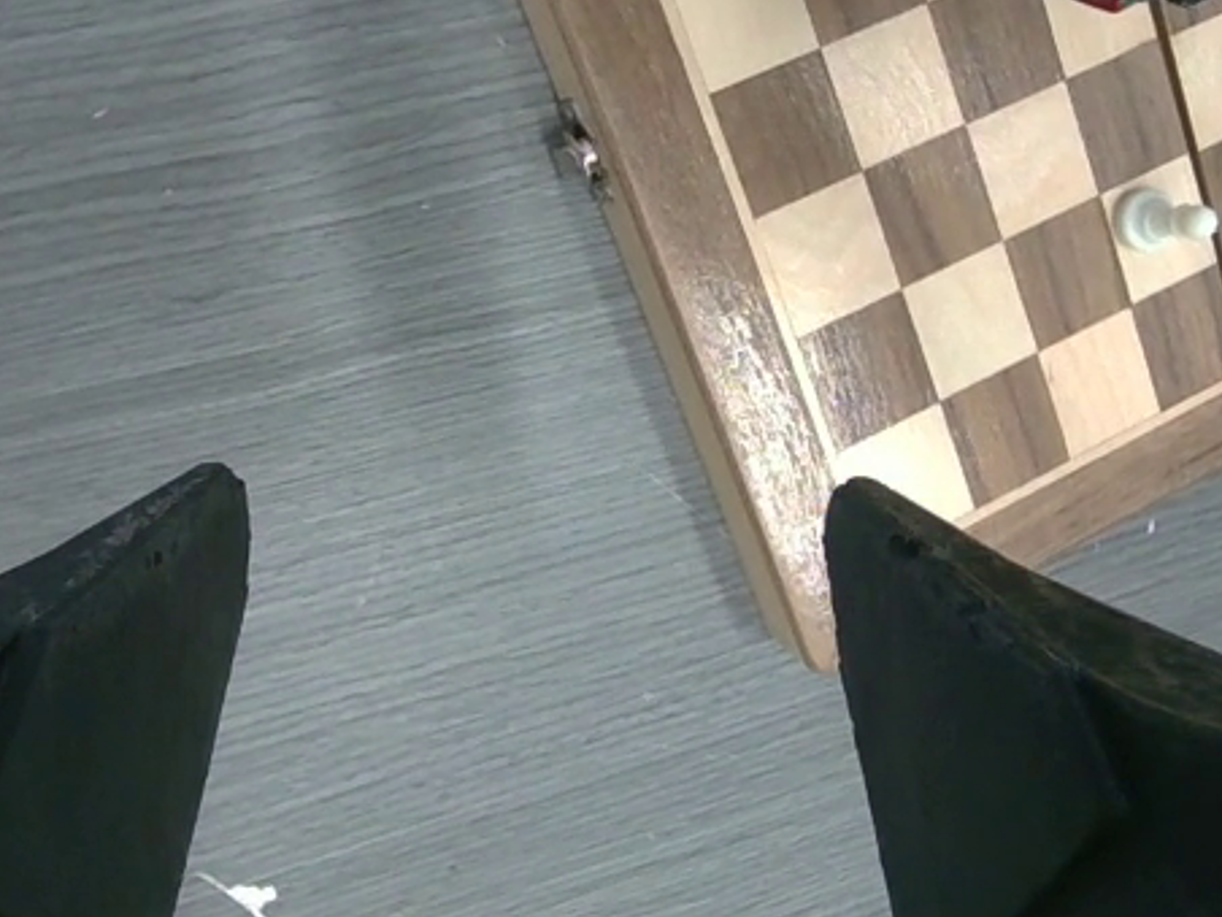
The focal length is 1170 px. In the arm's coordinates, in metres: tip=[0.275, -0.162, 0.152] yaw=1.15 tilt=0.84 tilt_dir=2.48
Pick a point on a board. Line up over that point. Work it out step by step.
Board: pixel (874, 123)
Going straight down, the gripper lands at: (392, 391)
Offset right in the image ~ 0.112 m
Offset up in the image ~ 0.064 m
Image right, in the arm's axes = (cos(yaw), sin(yaw)) = (cos(1.15), sin(1.15)) = (0.408, 0.913)
Image up, in the arm's axes = (-sin(yaw), cos(yaw)) = (-0.913, 0.408)
Move = offset right * image right + offset up * image up = 0.112 * (0.408, 0.913) + 0.064 * (-0.913, 0.408) = (-0.013, 0.128) m
New position = tip + move = (0.275, -0.162) + (-0.013, 0.128) = (0.262, -0.034) m
Distance to move = sqrt((-0.013)**2 + 0.128**2) = 0.129 m
Lined up before moving (within 0.02 m)? 0.129 >= 0.02, so no
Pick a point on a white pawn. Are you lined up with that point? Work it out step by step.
White pawn: pixel (1153, 223)
Going straight down, the gripper lands at: (392, 391)
Offset right in the image ~ 0.186 m
Offset up in the image ~ 0.042 m
Image right, in the arm's axes = (cos(yaw), sin(yaw)) = (cos(1.15), sin(1.15)) = (0.408, 0.913)
Image up, in the arm's axes = (-sin(yaw), cos(yaw)) = (-0.913, 0.408)
Move = offset right * image right + offset up * image up = 0.186 * (0.408, 0.913) + 0.042 * (-0.913, 0.408) = (0.038, 0.187) m
New position = tip + move = (0.275, -0.162) + (0.038, 0.187) = (0.313, 0.025) m
Distance to move = sqrt(0.038**2 + 0.187**2) = 0.191 m
Lined up (within 0.02 m)? 0.191 >= 0.02, so no
